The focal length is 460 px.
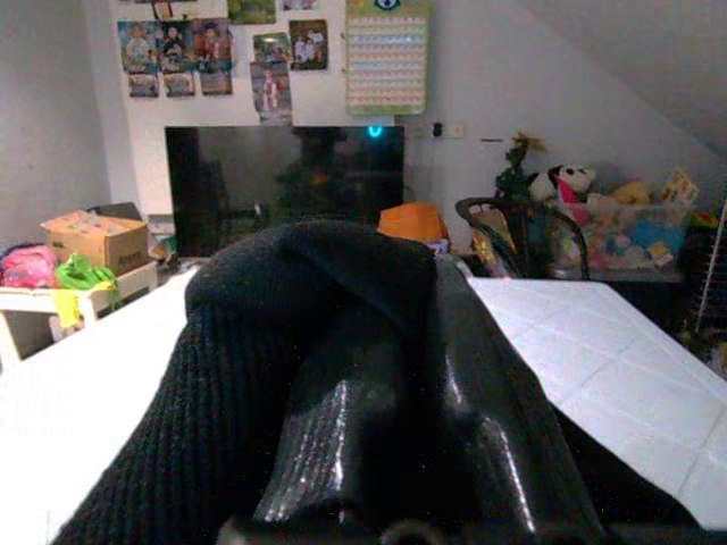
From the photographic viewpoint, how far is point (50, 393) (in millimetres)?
427

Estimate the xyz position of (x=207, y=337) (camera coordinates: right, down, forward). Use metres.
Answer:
(-0.022, 0.010, 0.064)

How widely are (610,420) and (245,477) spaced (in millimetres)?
429

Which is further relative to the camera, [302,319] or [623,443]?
[623,443]

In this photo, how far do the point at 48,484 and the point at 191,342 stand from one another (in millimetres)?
343

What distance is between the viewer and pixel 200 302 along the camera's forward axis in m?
0.067

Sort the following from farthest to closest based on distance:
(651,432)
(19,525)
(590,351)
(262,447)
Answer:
(590,351) → (651,432) → (19,525) → (262,447)

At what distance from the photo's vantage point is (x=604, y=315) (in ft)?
2.149

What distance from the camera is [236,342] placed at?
2.54 inches

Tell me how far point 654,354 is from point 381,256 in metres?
0.574

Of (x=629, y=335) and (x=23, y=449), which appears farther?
(x=629, y=335)

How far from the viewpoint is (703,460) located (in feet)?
1.176

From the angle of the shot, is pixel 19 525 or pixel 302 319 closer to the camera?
pixel 302 319

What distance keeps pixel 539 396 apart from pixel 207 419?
45mm

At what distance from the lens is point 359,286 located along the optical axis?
7.1 cm

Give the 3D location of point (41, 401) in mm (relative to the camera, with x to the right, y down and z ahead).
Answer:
(-288, 120, 414)

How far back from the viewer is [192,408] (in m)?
0.060

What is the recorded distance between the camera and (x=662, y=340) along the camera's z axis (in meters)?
0.574

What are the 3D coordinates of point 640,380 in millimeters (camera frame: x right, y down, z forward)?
(285, 116, 472)

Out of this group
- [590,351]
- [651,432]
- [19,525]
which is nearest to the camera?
[19,525]

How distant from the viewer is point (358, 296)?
0.236ft

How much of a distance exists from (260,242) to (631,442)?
412 millimetres
